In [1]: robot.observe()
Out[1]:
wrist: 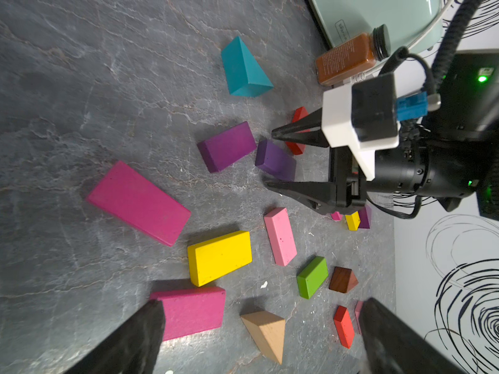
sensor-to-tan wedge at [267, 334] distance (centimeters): 19.9
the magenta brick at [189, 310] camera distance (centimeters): 16.3
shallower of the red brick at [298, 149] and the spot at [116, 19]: spot at [116, 19]
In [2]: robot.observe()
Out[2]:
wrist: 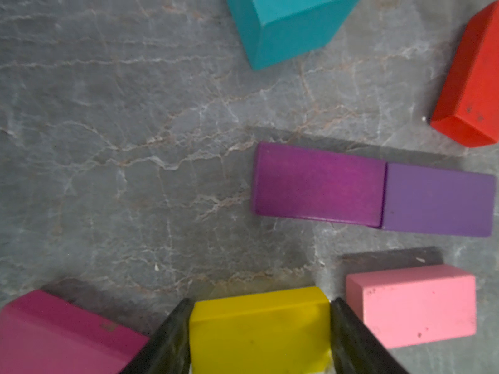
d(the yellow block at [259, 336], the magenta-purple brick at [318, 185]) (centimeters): 6.4
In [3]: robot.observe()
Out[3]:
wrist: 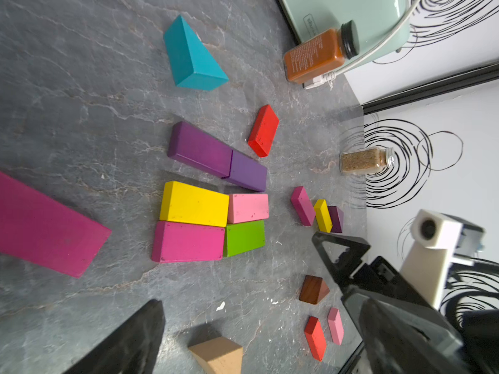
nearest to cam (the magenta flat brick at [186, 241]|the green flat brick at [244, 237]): magenta flat brick
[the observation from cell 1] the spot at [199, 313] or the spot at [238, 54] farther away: spot at [238, 54]
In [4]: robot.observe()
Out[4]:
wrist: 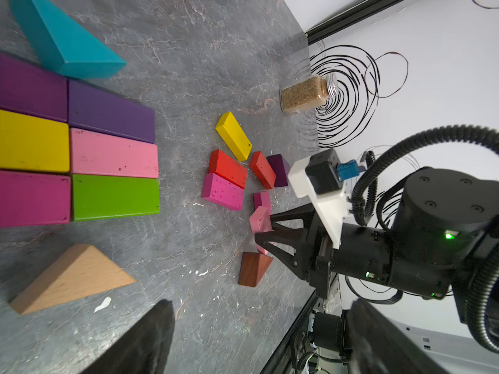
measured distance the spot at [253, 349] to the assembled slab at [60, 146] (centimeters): 31.9
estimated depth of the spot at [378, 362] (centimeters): 7.2
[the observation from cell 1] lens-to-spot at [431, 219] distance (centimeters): 65.5
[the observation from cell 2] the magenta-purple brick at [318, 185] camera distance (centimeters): 8.9
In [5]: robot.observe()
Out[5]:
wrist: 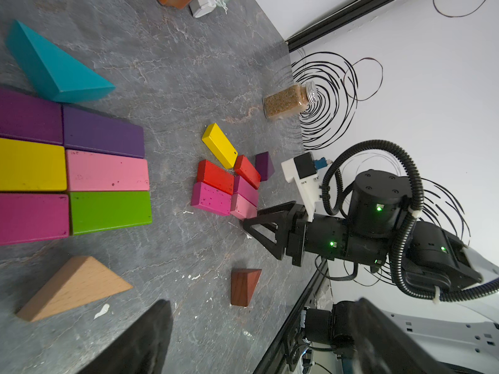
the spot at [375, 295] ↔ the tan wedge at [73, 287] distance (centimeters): 81.0
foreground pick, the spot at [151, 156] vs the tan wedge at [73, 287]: tan wedge at [73, 287]
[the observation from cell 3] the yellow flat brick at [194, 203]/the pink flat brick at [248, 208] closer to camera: yellow flat brick
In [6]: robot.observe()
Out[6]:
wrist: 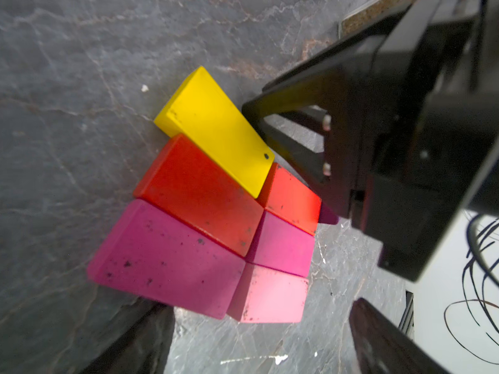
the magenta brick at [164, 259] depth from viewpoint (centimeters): 8.4
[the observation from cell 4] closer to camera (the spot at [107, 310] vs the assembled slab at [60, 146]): assembled slab at [60, 146]
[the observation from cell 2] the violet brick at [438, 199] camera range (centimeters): 9.3
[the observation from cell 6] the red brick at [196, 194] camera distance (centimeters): 9.3
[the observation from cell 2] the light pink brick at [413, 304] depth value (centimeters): 9.3
